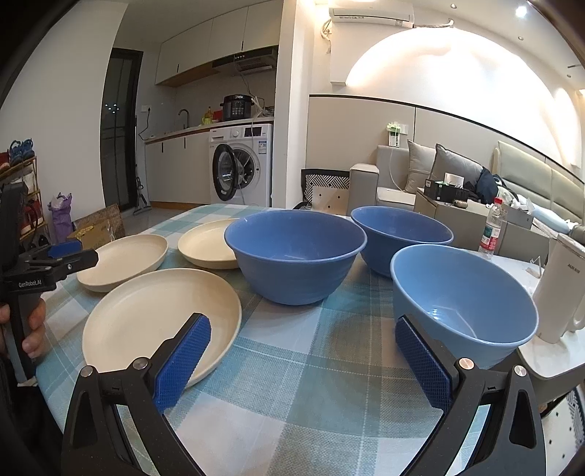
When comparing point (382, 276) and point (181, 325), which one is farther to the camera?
point (382, 276)

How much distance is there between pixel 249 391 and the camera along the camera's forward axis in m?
0.161

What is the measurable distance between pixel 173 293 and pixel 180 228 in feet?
0.977

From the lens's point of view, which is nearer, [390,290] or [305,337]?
[305,337]

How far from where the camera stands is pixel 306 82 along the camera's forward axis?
1.699 meters

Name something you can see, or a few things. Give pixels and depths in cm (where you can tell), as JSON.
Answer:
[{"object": "back bowl", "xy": [400, 234]}, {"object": "large bowl", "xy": [294, 253], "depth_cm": 33.4}, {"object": "lighter blue bowl", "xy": [463, 297], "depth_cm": 22.1}, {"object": "white kettle", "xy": [561, 289]}]

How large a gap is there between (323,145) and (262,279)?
83.18 inches

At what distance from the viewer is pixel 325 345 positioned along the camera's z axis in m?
0.215

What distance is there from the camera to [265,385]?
0.169 metres

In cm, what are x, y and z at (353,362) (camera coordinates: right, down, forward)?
(4.9, 10.5, 19.4)

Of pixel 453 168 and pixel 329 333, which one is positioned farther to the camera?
pixel 453 168

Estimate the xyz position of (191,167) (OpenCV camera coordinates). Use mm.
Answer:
(-1150, -889, 1996)

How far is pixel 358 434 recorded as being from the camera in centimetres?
12.7

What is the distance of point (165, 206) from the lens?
2.322 metres

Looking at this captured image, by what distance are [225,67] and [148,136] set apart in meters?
1.284

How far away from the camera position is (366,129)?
183.0 cm

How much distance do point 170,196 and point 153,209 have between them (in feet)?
1.188

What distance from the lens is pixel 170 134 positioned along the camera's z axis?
74.81 inches
